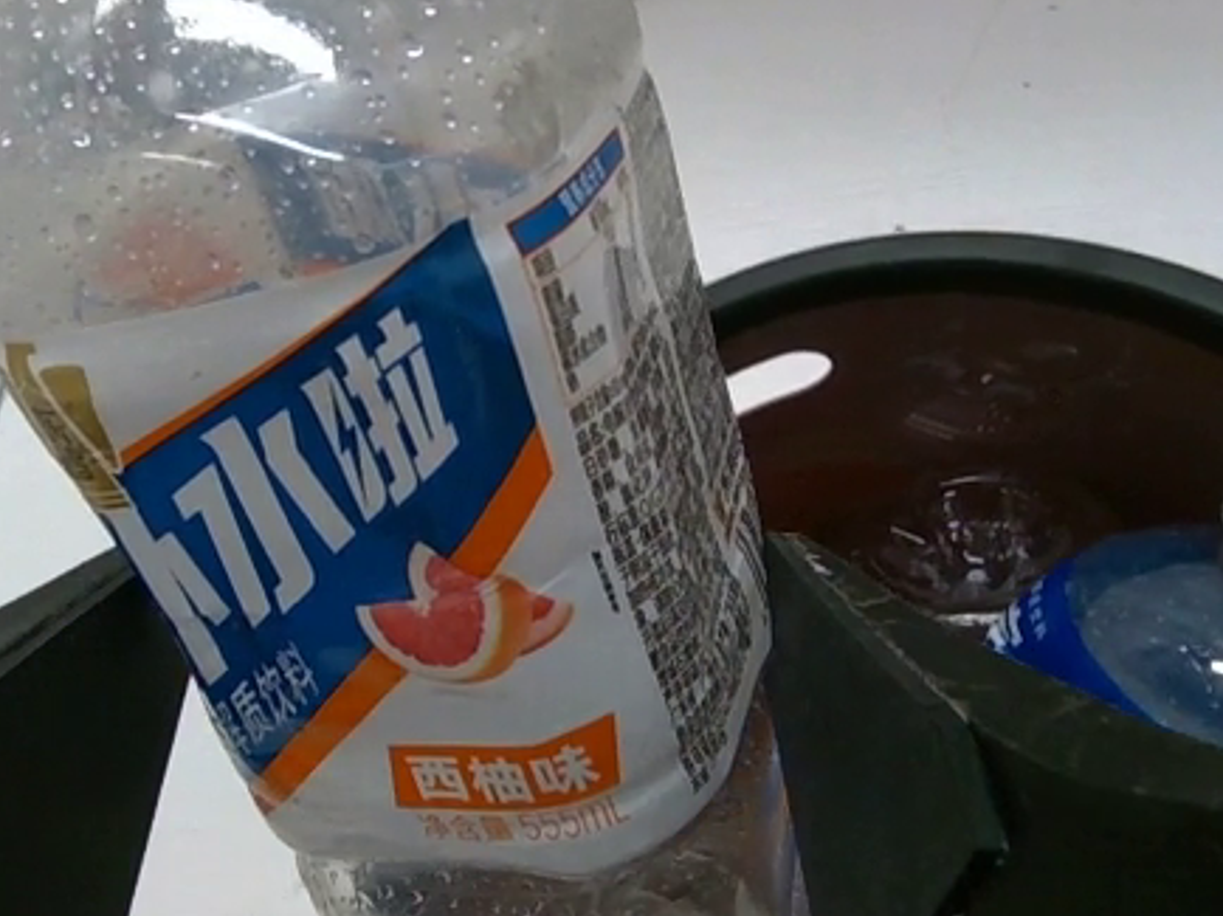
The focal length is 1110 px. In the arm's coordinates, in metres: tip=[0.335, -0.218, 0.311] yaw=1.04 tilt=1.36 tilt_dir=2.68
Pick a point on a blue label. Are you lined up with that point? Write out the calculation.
Blue label: pixel (353, 395)
Going straight down, the gripper lands at: (474, 557)
Gap right in the picture ≈ 0.008 m (measured in the arm's xy plane; from this camera angle, the point appears left of the landing spot)
Gap up in the picture ≈ -0.004 m
Picture right, in the arm's axes = (cos(yaw), sin(yaw)) = (cos(1.04), sin(1.04)) = (0.506, 0.862)
Picture up, in the arm's axes = (-sin(yaw), cos(yaw)) = (-0.862, 0.506)
Move = gap right × picture right + gap up × picture up = 0.008 × (0.506, 0.862) + (-0.004) × (-0.862, 0.506) = (0.007, 0.005) m
Target = tip + move = (0.335, -0.218) + (0.007, 0.005) = (0.342, -0.213) m
Distance to move = √(0.007² + 0.005²) = 0.009 m
Lined up (within 0.02 m)? 0.009 < 0.02, so yes
